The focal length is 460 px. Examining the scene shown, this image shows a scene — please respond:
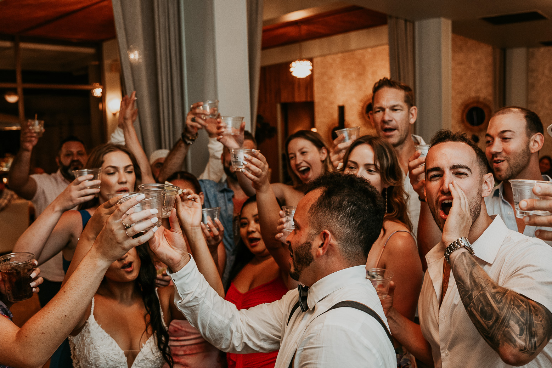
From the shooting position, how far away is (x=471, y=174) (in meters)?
1.69

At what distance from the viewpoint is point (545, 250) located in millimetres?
1454

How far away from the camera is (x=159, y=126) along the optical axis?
3780 millimetres

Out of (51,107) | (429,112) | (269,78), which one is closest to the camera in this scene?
(429,112)

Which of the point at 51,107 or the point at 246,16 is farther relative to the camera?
the point at 51,107

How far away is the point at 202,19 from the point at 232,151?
182cm

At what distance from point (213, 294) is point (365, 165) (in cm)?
114

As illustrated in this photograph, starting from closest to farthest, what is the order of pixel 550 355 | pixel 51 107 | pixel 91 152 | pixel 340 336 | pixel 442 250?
pixel 340 336
pixel 550 355
pixel 442 250
pixel 91 152
pixel 51 107

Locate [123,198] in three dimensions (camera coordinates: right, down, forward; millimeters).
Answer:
(-432, 41, 1310)

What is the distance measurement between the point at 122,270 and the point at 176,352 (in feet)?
1.46

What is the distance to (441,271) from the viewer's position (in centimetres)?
171

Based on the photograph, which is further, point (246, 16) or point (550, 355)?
point (246, 16)

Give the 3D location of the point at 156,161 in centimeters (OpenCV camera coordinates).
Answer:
(-92, -17, 355)

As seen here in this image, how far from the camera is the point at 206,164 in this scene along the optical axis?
12.5 feet

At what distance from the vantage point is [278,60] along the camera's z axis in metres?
10.2

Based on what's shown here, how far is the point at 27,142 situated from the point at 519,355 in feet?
10.9

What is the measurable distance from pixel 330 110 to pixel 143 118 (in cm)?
653

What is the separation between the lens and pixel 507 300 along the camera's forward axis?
129 cm

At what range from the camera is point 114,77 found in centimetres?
912

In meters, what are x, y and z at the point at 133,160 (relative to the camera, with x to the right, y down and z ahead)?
(-0.82, -0.13, 2.63)

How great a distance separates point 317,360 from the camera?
4.02 ft

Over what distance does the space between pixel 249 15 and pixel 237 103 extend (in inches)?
46.2

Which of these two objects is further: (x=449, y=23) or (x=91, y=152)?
(x=449, y=23)
